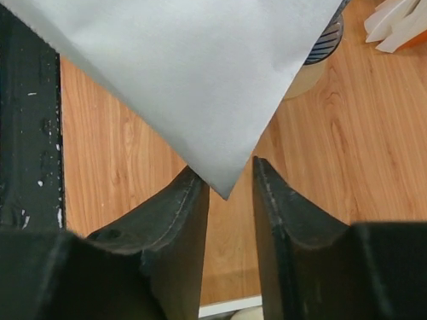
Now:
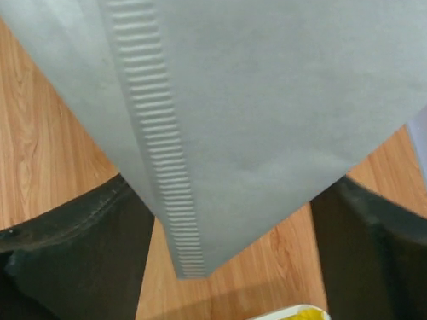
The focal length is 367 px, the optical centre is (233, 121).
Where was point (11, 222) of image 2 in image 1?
[116, 174]
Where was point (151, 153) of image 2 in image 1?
moved
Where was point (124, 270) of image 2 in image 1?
on the gripper
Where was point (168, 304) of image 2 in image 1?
[246, 262]
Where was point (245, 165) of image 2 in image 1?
moved
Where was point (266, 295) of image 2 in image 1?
hidden
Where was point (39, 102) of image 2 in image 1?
hidden
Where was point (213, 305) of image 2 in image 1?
hidden
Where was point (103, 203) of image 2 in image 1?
on the gripper
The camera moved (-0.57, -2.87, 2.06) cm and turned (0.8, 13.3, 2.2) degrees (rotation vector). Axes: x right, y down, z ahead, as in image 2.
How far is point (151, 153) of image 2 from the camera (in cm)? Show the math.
Match in image 1: it moved, so can't triangulate
Depth ≈ 7.5 cm
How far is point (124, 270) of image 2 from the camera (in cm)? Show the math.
Match in image 1: it moves with the camera, so can't triangulate
Depth ≈ 10.5 cm
